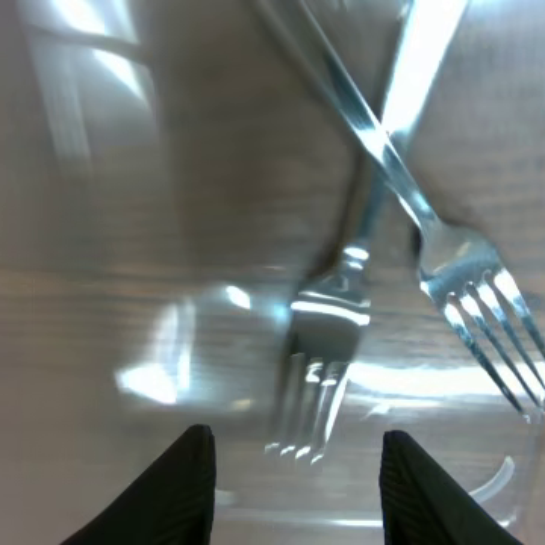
**Question:** To get my fingers lined up with the metal fork @ column 330, row 305, which way and how far do I move sideways? Report lengths in cm.
**Answer:** right: 1

**Question:** How far forward of the tool tip is the metal fork @ column 330, row 305, along the tool axis? Report lengths in cm.
**Answer:** 8

